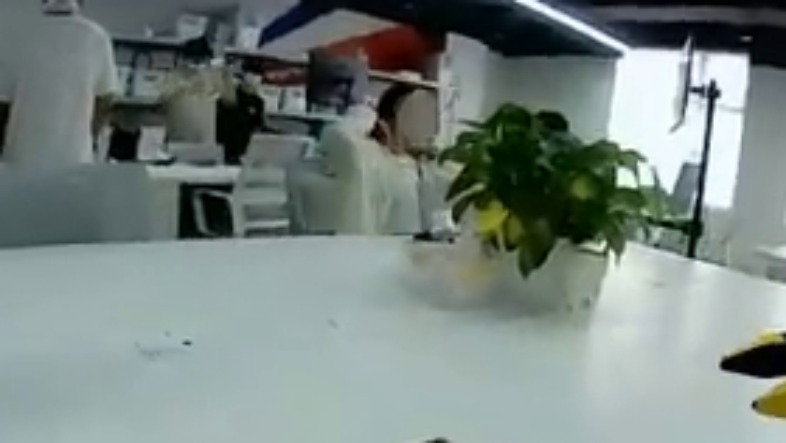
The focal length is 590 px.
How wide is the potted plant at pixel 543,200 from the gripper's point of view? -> roughly 32.3 cm
